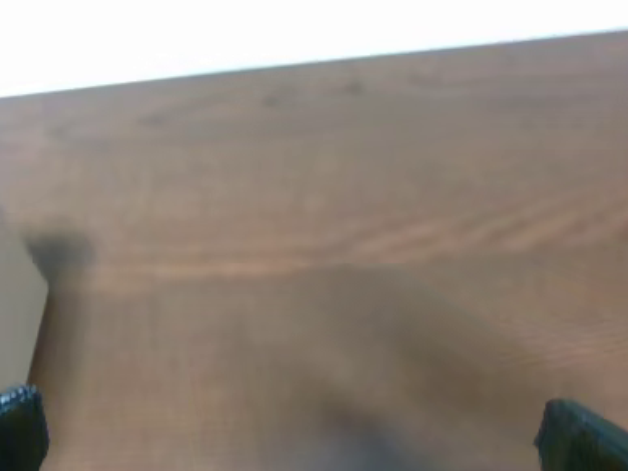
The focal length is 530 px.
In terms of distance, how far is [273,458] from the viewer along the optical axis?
29.9 cm

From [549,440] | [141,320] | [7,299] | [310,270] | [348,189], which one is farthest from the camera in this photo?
[348,189]

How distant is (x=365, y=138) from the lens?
1.717 feet

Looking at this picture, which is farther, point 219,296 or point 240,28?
point 240,28

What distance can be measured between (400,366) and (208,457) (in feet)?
0.427

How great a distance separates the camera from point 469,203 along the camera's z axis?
0.446 metres

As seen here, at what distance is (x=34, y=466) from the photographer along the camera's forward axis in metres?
0.092

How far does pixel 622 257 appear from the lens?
0.395 m

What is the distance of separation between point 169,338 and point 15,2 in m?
0.450

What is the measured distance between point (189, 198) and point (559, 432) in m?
0.416

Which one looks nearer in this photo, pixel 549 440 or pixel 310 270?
pixel 549 440

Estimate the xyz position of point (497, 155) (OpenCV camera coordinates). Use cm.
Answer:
(16.7, -7.4, 49.2)

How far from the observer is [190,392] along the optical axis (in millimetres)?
332

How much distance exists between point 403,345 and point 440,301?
47 millimetres

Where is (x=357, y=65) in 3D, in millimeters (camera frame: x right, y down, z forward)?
(51, -202, 632)

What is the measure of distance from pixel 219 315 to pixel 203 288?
0.102ft

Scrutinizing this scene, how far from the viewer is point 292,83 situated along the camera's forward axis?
0.609 metres

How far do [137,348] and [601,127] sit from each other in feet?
1.519

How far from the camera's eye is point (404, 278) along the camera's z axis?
392 millimetres

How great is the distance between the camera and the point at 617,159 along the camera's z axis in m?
0.478

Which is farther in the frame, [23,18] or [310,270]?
[23,18]

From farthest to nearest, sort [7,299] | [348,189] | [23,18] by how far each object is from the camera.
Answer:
1. [23,18]
2. [348,189]
3. [7,299]

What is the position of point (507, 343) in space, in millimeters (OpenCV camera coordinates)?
(125, 70, 347)
